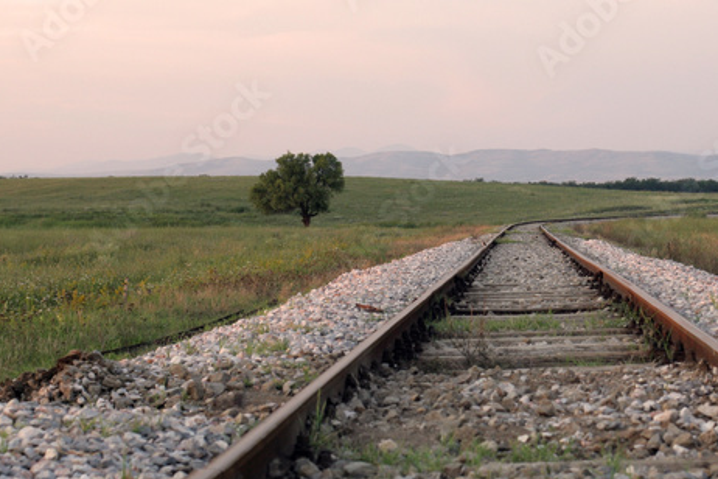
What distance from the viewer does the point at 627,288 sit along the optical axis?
9.60 metres

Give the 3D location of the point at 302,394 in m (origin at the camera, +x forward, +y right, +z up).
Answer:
(4.99, -0.26, -0.74)

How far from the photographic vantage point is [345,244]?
84.9ft

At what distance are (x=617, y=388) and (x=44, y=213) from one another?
2018 inches

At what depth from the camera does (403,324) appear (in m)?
7.84

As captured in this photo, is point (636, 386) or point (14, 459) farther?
point (636, 386)

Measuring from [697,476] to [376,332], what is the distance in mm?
3578

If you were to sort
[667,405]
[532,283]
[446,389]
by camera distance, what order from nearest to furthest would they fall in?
[667,405] < [446,389] < [532,283]

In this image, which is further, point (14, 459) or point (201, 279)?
point (201, 279)

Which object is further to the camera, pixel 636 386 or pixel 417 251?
pixel 417 251

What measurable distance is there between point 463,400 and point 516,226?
3474 cm

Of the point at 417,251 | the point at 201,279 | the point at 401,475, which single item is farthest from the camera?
the point at 417,251

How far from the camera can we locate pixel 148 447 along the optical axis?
14.7 feet

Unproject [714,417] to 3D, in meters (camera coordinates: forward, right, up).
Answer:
(4.85, 1.73, -0.88)

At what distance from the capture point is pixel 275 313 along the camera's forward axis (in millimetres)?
10095

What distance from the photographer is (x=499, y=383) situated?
612 centimetres

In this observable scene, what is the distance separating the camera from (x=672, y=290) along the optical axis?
36.0 feet

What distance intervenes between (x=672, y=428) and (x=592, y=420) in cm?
45

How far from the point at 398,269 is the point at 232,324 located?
6.17 m

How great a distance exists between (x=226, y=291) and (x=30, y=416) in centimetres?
862

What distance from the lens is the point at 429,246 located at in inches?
988

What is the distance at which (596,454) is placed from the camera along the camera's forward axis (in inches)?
172

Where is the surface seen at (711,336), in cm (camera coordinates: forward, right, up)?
(642, 228, -64)
